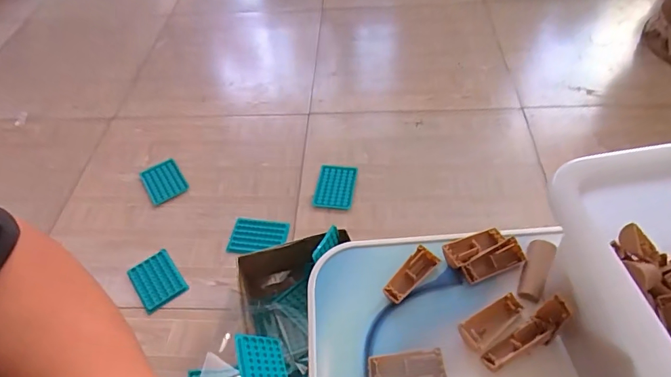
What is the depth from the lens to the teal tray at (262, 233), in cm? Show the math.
Opposite edges: (230, 234), (286, 240)
Actual size across the line of sight: about 13.4 cm
Size in the image = sqrt((286 - 230)^2 + (240 - 234)^2) = 56 px
Focal length: about 430 px
Depth = focal length * actual size / size in the image = 430 * 13.4 / 56 = 102.9 cm
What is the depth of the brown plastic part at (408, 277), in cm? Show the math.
Opposite edges: (431, 251), (389, 300)
Actual size across the line of sight: about 4.9 cm
Size in the image = sqrt((431 - 389)^2 + (300 - 251)^2) = 65 px
Depth = focal length * actual size / size in the image = 430 * 4.9 / 65 = 32.4 cm
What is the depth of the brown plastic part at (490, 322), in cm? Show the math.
Opposite edges: (465, 342), (519, 301)
Actual size across the line of sight: about 4.8 cm
Size in the image = sqrt((519 - 465)^2 + (342 - 301)^2) = 68 px
Depth = focal length * actual size / size in the image = 430 * 4.8 / 68 = 30.4 cm
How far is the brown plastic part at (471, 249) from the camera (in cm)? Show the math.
Opposite edges: (446, 261), (497, 230)
Actual size across the line of sight: about 4.8 cm
Size in the image = sqrt((497 - 446)^2 + (261 - 230)^2) = 60 px
Depth = focal length * actual size / size in the image = 430 * 4.8 / 60 = 34.4 cm
